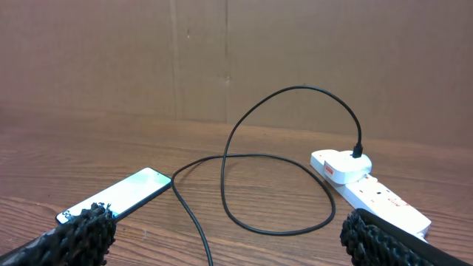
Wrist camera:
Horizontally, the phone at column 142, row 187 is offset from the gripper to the left.
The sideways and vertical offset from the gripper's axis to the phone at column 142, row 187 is 15.4 cm left and 17.6 cm down.
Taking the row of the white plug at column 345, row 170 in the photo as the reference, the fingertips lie below it.
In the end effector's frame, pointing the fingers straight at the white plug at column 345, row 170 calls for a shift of 16.9 cm right and 13.4 cm down.
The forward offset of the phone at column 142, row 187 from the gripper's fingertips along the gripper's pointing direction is 24.8 cm.
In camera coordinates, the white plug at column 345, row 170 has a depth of 36.6 cm.
